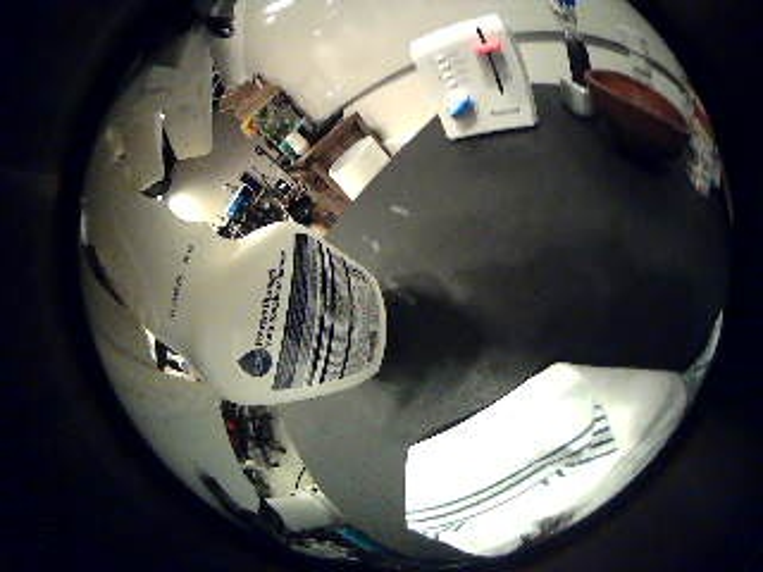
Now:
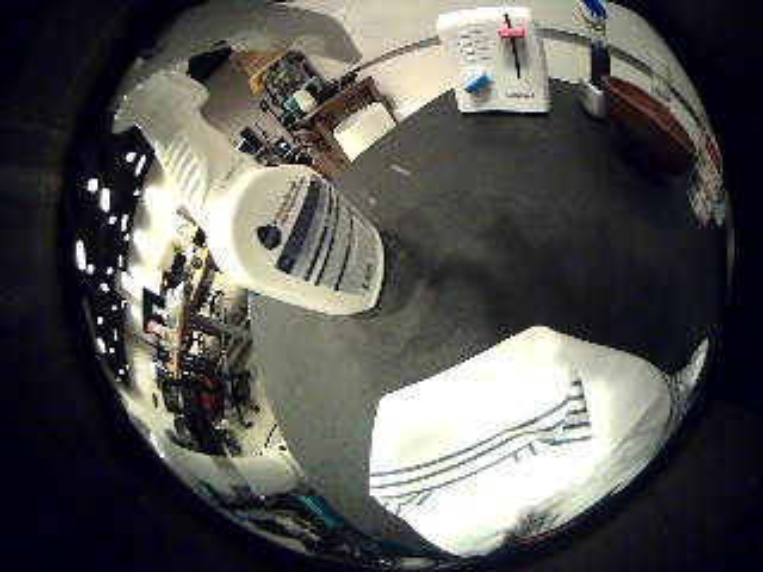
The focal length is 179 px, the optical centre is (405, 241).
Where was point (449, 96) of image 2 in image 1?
[435, 124]
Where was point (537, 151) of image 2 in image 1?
[533, 167]
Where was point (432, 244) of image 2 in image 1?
[440, 286]
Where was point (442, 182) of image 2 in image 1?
[441, 217]
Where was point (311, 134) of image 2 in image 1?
[308, 175]
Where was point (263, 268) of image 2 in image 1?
moved
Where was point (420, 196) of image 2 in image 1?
[421, 235]
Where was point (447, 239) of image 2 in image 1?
[454, 279]
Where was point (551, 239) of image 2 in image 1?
[562, 263]
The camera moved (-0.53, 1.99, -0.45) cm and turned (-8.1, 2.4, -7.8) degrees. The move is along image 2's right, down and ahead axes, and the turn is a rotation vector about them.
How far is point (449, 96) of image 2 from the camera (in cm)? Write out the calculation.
Same point in image 1: (435, 124)
Lens distortion: too large to triangulate
Depth by eye ≈ 35.0 cm
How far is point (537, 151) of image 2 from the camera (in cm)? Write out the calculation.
Same point in image 1: (533, 167)
Lens distortion: too large to triangulate
Depth by eye ≈ 18.1 cm
